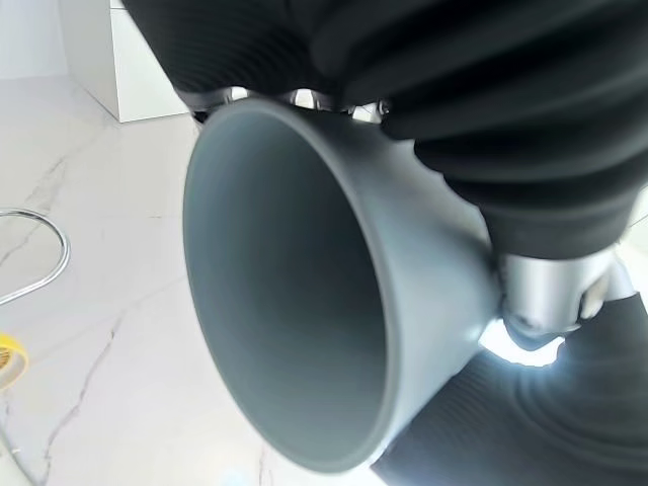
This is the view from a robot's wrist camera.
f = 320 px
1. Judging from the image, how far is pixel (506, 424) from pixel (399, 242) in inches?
Approx. 2.8in.
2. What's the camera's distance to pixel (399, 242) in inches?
Approx. 3.1in.
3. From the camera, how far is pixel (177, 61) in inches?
Approx. 3.1in.
